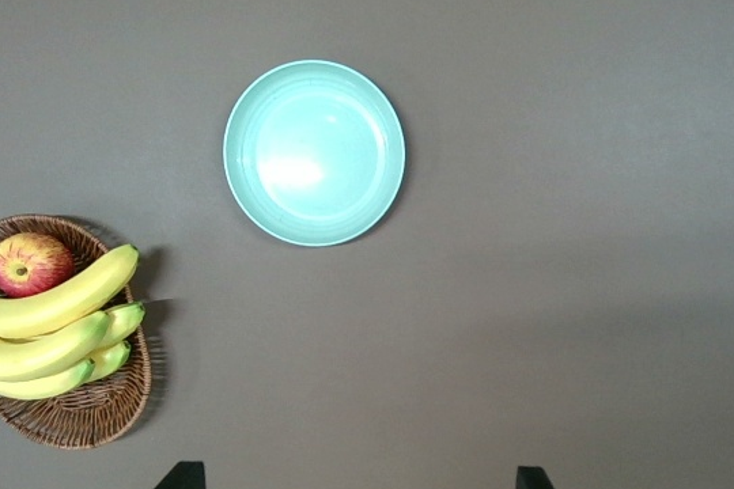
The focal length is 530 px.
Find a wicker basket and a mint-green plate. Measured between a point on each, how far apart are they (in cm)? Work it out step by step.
Wicker basket: at (79, 414), depth ≈ 64.1 cm
Mint-green plate: at (316, 151), depth ≈ 59.2 cm
Gap in the image plane ≈ 42.9 cm
Depth gap = 64.1 - 59.2 = 4.9 cm
Distance = √(gap in the image plane² + depth gap²) = √(42.9² + 4.9²) = 43.2 cm
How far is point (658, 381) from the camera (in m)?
0.65
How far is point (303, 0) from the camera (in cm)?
57.1
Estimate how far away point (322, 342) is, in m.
0.64
